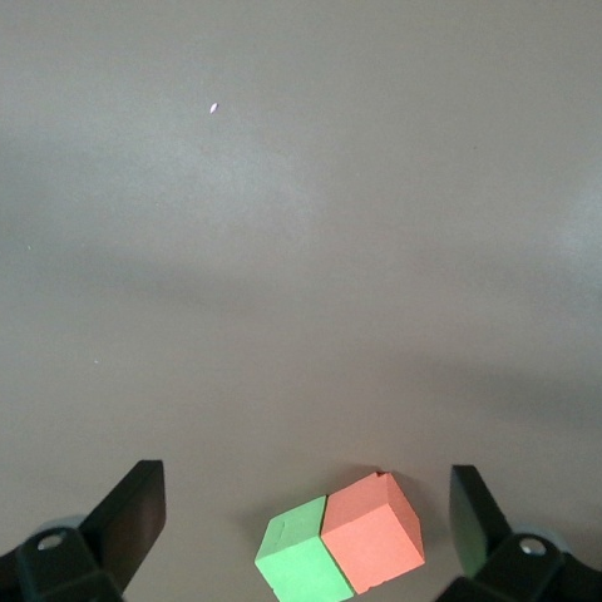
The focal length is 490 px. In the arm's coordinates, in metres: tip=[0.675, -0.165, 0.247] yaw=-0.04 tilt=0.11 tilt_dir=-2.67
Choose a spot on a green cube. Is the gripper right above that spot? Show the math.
Green cube: pixel (294, 561)
Going straight down, the gripper lands at: (355, 337)
Error right in the picture: about -0.049 m
Error up in the picture: about -0.171 m
Picture right, in the arm's axes = (cos(yaw), sin(yaw)) = (cos(-0.04), sin(-0.04)) = (0.999, -0.040)
Picture up, in the arm's axes = (-sin(yaw), cos(yaw)) = (0.040, 0.999)
Move = error right * picture right + error up * picture up = -0.049 * (0.999, -0.040) + (-0.171) * (0.040, 0.999) = (-0.056, -0.169) m
Target = tip + move = (0.675, -0.165) + (-0.056, -0.169) = (0.619, -0.334) m
Length of the move = sqrt((-0.056)^2 + (-0.169)^2) = 0.178 m
Lined up (within 0.02 m)? 0.178 >= 0.02, so no
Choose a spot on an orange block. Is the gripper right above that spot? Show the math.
Orange block: pixel (369, 529)
Going straight down, the gripper lands at: (355, 337)
Error right in the picture: about 0.012 m
Error up in the picture: about -0.142 m
Picture right, in the arm's axes = (cos(yaw), sin(yaw)) = (cos(-0.04), sin(-0.04)) = (0.999, -0.040)
Picture up, in the arm's axes = (-sin(yaw), cos(yaw)) = (0.040, 0.999)
Move = error right * picture right + error up * picture up = 0.012 * (0.999, -0.040) + (-0.142) * (0.040, 0.999) = (0.006, -0.142) m
Target = tip + move = (0.675, -0.165) + (0.006, -0.142) = (0.681, -0.307) m
Length of the move = sqrt(0.006^2 + (-0.142)^2) = 0.142 m
Lined up (within 0.02 m)? 0.142 >= 0.02, so no
